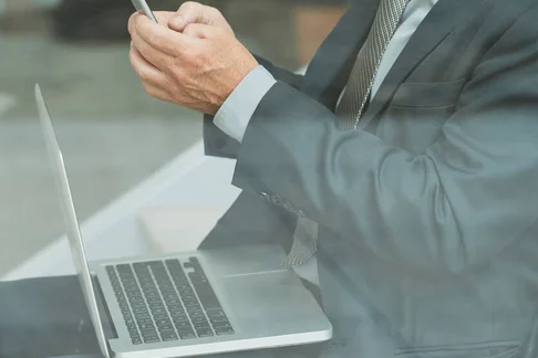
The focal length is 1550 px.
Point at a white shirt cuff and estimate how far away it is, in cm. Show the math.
Location: (244, 103)
Edges: (224, 132), (266, 70)
Span in pixels = sqrt((266 - 224)^2 + (132 - 70)^2) = 75 px
True span ≈ 7.3 cm
Distance = focal length * true span / span in pixels = 1550 * 7.3 / 75 = 150.9 cm
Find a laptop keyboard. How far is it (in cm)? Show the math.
Location: (167, 301)
Edges: (111, 282), (229, 322)
Span in pixels = sqrt((229 - 111)^2 + (322 - 282)^2) = 125 px
True span ≈ 13.5 cm
Distance = focal length * true span / span in pixels = 1550 * 13.5 / 125 = 167.4 cm
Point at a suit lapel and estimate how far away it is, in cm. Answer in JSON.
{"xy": [433, 32], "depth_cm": 152.8}
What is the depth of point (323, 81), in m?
1.742
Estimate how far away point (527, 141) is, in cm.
148.0
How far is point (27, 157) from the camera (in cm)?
181.0
